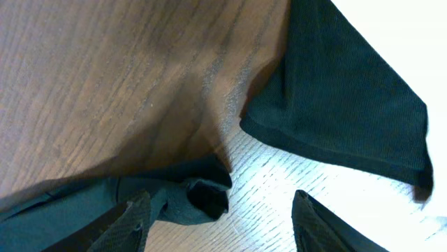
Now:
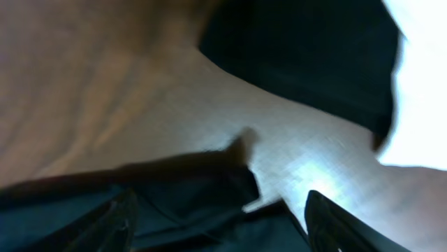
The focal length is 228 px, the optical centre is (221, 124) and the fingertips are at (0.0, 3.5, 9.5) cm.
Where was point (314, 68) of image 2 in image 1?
[349, 138]
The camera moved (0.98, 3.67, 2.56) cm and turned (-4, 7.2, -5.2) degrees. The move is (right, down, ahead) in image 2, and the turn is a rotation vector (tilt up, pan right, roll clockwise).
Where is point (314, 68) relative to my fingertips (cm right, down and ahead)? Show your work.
Same point in image 1: (349, 138)
Lens distortion: small
Corrected for the turn = (349, 138) rotated by (4, -7.2, 5.2) degrees = (312, 131)
Parallax in y = 131 - 68 = 63 px
Pixels from centre = 131 - 124 = 7 px
Depth = (focal length · move down - pixels from centre · move ahead) / parallax = (228 · 3.67 - 7 · 2.56) / 63 = (836.76 - 17.92) / 63 = 818.84 / 63 = 13.0 cm
Right of the camera = (x - centre x) · depth / focal length = (314 - 221) · 13.0 / 228 = 5.3 cm
Down from the camera = (y - centre y) · depth / focal length = (68 - 124) · 13.0 / 228 = -3.2 cm
Offset = (right, down, depth) - fingertips = (5.3, -3.2, 13.0) - (0.0, 3.5, 9.5) = (5.3, -6.7, 3.5) cm
Between the fingers? no
